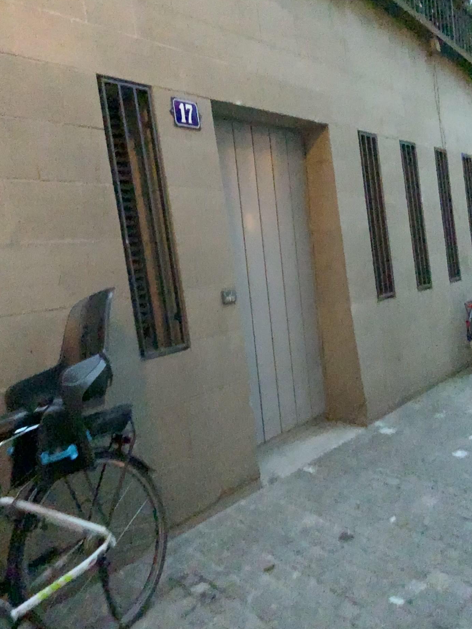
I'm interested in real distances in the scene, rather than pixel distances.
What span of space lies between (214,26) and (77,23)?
103cm

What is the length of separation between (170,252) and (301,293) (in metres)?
1.64

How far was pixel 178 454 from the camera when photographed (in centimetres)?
289

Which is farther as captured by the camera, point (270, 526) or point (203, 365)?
point (203, 365)

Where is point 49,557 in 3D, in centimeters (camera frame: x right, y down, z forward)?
(-67, 88, 199)

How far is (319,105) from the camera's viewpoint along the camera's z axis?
4.16m

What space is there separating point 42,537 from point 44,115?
69.0 inches

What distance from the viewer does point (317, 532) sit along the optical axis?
2747 millimetres

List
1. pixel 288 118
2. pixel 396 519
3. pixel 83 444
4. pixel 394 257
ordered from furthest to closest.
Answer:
pixel 394 257, pixel 288 118, pixel 396 519, pixel 83 444

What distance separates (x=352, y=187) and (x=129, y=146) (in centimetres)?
218

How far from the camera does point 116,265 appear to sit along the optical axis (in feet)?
8.77

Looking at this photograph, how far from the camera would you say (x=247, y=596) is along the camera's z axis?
2267mm

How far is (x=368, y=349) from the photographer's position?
14.6ft

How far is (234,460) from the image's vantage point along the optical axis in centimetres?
322

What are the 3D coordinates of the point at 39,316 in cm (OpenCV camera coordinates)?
(-84, 1, 233)

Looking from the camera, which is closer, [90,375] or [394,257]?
[90,375]

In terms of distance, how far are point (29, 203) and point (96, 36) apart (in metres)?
0.96

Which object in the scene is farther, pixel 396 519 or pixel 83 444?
pixel 396 519

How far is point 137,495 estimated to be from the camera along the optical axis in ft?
7.56

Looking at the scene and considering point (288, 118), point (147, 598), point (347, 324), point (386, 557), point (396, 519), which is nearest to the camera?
point (147, 598)

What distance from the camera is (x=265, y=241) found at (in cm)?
399

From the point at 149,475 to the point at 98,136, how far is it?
1681 millimetres

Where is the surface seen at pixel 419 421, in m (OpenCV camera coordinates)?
(1.45, 0.85, 4.34)
